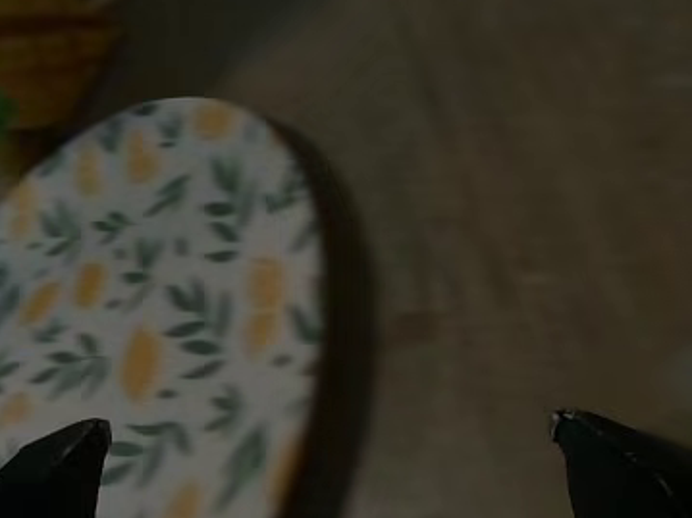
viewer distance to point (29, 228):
252 millimetres
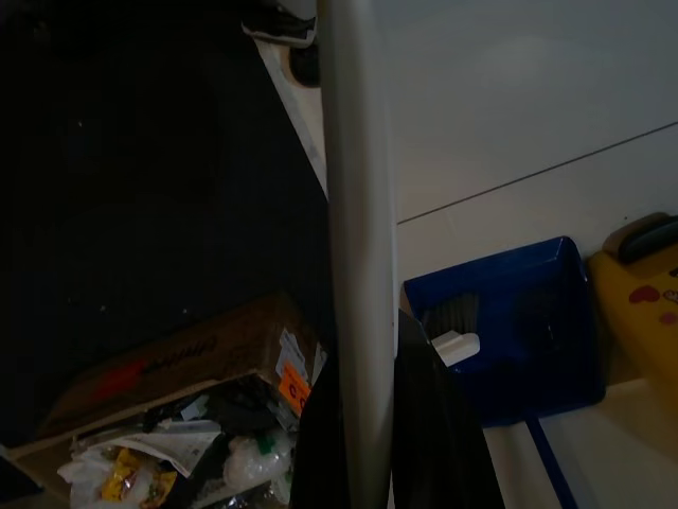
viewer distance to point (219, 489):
645 millimetres
